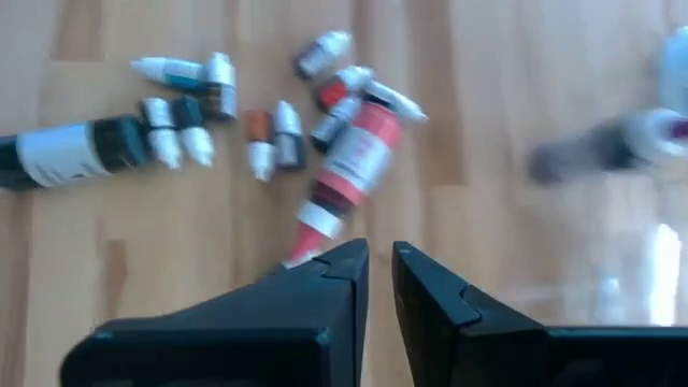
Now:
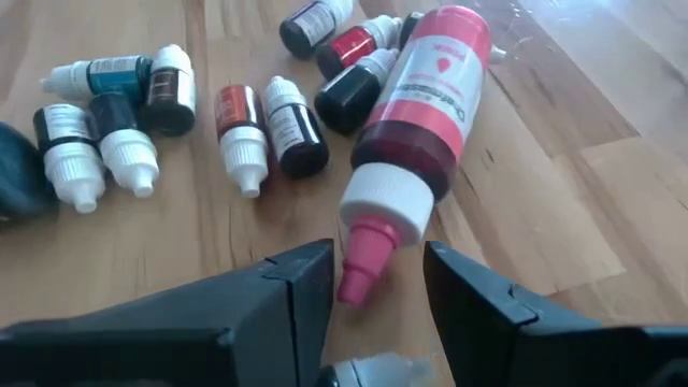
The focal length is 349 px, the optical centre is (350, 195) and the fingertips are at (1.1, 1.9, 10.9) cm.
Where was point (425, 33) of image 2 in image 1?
[360, 125]
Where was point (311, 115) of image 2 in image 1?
[298, 141]
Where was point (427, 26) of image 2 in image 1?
[363, 119]
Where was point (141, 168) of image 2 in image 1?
[206, 154]
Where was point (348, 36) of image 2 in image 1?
[332, 86]
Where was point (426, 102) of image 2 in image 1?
[345, 177]
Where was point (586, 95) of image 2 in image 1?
[455, 152]
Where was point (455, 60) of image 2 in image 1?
[371, 152]
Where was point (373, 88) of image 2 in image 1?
[337, 131]
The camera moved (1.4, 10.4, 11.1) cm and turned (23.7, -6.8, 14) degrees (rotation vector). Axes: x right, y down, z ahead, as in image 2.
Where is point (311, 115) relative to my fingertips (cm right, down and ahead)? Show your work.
Same point in image 1: (298, 141)
Lens distortion: small
Corrected for the turn = (298, 141) rotated by (-23.7, 6.8, -14) degrees = (345, 296)
Parallax in y = 296 - 115 = 181 px
Pixels from centre = 296 - 195 = 101 px
Depth = (focal length * move down - pixels from centre * move ahead) / parallax = (349 * 10.4 - 101 * 11.1) / 181 = (3629.6 - 1121.1) / 181 = 2508.5 / 181 = 13.9 cm
Right of the camera = (x - centre x) * depth / focal length = (311 - 350) * 13.9 / 349 = -1.6 cm
Down from the camera = (y - centre y) * depth / focal length = (115 - 195) * 13.9 / 349 = -3.2 cm
Offset = (right, down, depth) - fingertips = (-1.6, -3.2, 13.9) - (1.1, 1.9, 10.9) = (-2.7, -5.1, 3.0) cm
Between the fingers? no
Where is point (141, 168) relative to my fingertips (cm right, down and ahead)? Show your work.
Same point in image 1: (206, 154)
Lens distortion: small
Corrected for the turn = (206, 154) rotated by (-23.7, 6.8, -14) degrees = (258, 332)
Parallax in y = 332 - 168 = 164 px
Pixels from centre = 332 - 195 = 137 px
Depth = (focal length * move down - pixels from centre * move ahead) / parallax = (349 * 10.4 - 137 * 11.1) / 164 = (3629.6 - 1520.7) / 164 = 2108.9 / 164 = 12.9 cm
Right of the camera = (x - centre x) * depth / focal length = (141 - 350) * 12.9 / 349 = -7.7 cm
Down from the camera = (y - centre y) * depth / focal length = (168 - 195) * 12.9 / 349 = -1.0 cm
Offset = (right, down, depth) - fingertips = (-7.7, -1.0, 12.9) - (1.1, 1.9, 10.9) = (-8.8, -2.9, 2.0) cm
Between the fingers? no
